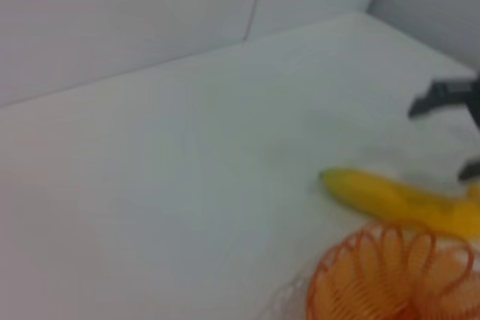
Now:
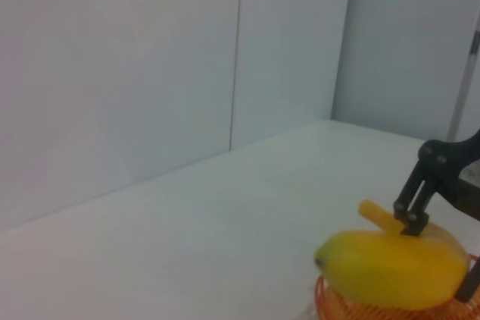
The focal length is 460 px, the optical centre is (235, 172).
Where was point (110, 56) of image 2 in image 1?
out of view
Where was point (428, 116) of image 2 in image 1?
[475, 32]
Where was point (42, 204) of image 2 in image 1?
[23, 95]
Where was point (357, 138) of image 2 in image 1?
[390, 45]
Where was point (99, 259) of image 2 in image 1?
[81, 179]
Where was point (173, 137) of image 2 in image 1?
[182, 25]
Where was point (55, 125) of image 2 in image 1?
[40, 6]
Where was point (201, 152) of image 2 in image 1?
[211, 43]
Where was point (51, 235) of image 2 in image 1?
[32, 137]
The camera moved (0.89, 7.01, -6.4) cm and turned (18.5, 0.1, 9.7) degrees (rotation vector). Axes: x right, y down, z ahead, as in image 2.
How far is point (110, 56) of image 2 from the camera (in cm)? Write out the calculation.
In image 1: out of view, so can't triangulate
Estimated depth ≈ 51.4 cm
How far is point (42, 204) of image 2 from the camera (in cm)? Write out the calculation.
In image 1: (23, 95)
Lens distortion: small
Without the rotation = (23, 95) rotated by (-18.5, -0.1, -9.7) degrees = (22, 282)
Parallax in y = 282 - 204 = 78 px
Pixels from centre = 282 - 172 = 110 px
Depth = (focal length × move down - pixels from centre × move ahead) / parallax = (460 × 7.01 - 110 × (-6.4)) / 78 = (3224.6 - (-704)) / 78 = 3928.6 / 78 = 50.4 cm
